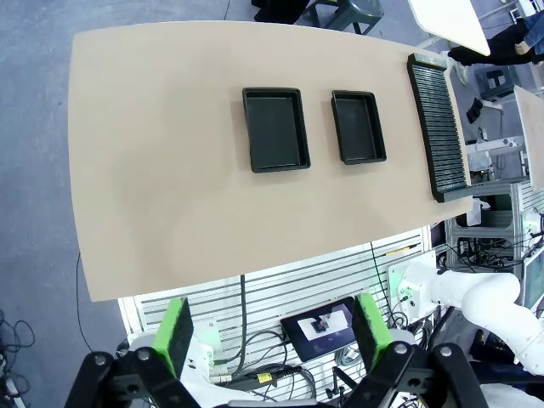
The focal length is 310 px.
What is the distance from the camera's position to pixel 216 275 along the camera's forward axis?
0.630 metres

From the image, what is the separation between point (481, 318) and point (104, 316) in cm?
152.7

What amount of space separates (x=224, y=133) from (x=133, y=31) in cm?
32.9

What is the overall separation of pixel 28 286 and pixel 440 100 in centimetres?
193.6

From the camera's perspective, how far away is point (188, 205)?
612 mm

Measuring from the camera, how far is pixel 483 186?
1.659 m

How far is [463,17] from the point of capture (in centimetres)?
105.8

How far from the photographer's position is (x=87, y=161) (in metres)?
0.535

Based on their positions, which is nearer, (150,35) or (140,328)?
(150,35)

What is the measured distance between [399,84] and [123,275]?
90.3 cm

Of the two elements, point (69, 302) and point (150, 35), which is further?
point (69, 302)

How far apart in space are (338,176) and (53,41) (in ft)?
5.302

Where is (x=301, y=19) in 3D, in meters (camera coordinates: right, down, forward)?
(0.184, -1.198, 1.695)

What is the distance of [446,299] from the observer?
2.655 feet

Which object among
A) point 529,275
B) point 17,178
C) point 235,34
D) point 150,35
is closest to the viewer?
point 150,35

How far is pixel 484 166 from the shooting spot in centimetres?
219.1

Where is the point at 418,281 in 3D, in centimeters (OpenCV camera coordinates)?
(48.3, 24.5, 91.5)

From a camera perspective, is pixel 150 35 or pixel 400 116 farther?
pixel 400 116

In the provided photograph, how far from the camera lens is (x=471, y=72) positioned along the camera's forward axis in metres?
2.411

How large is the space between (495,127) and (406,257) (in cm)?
254.2

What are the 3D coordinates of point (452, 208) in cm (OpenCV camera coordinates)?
(60.6, 0.3, 90.9)

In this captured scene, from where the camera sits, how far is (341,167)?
74.6 centimetres

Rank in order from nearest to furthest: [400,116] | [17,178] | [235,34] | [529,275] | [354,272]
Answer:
[235,34] → [400,116] → [354,272] → [17,178] → [529,275]
